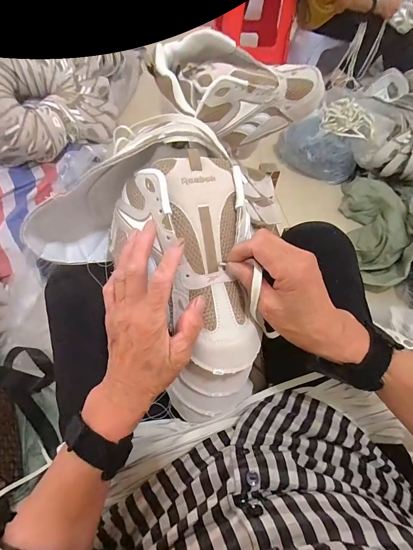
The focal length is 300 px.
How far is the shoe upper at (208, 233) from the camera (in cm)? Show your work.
Edges: (193, 147), (214, 375)
True size ≈ 23.1 cm
Size in pixels = √((214 − 193)² + (375 − 147)²) = 229 px
Depth = focal length × true size / size in pixels = 300 × 23.1 / 229 = 30.3 cm
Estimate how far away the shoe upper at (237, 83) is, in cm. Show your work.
Edges: (154, 50), (316, 108)
True size ≈ 24.3 cm
Size in pixels = √((316 − 154)² + (108 − 50)²) = 172 px
Depth = focal length × true size / size in pixels = 300 × 24.3 / 172 = 42.4 cm
